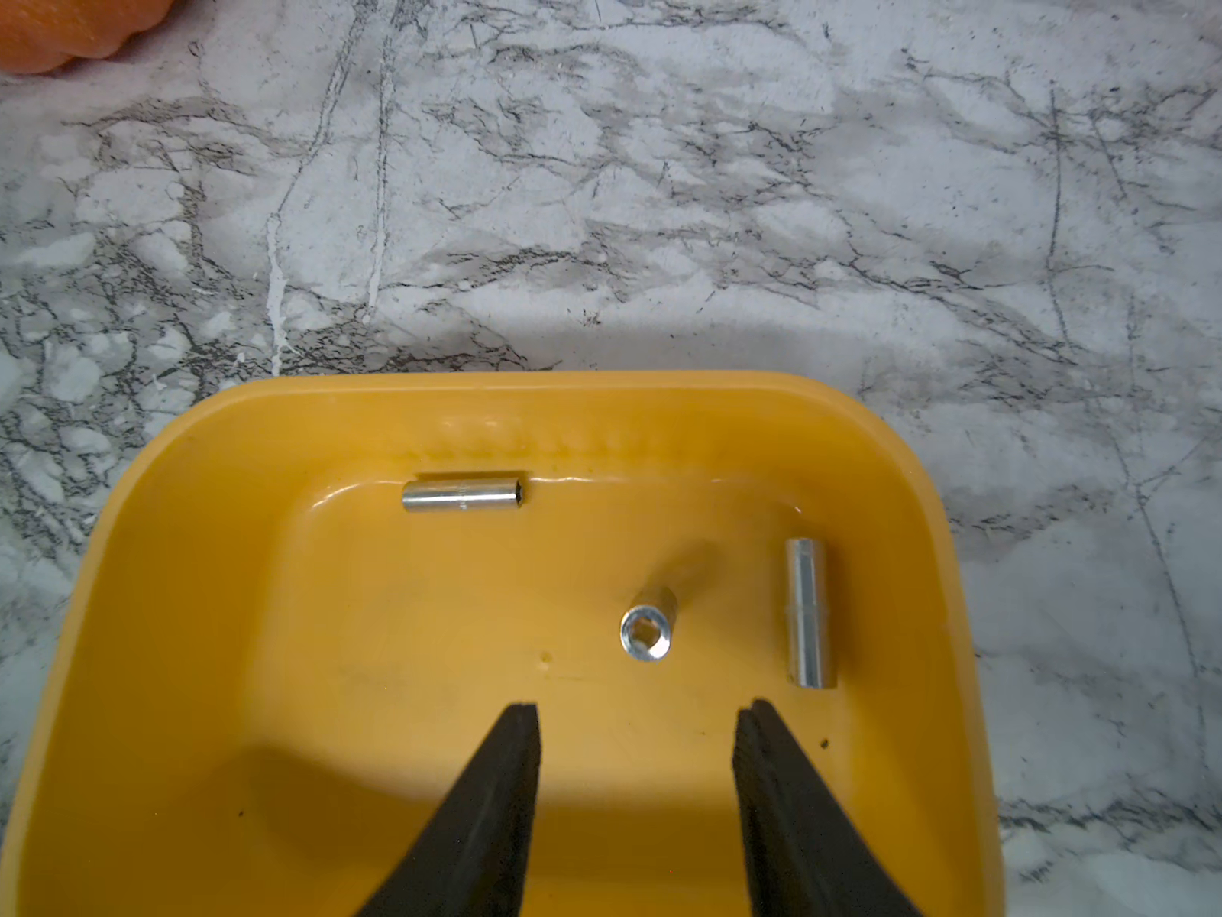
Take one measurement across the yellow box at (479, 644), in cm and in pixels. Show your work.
True size: about 24.2 cm
Edge pixels: (60, 644), (971, 644)
Apparent size = 971 - 60 = 911 px
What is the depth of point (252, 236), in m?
0.258
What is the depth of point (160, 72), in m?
0.291
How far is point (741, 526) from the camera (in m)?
0.201
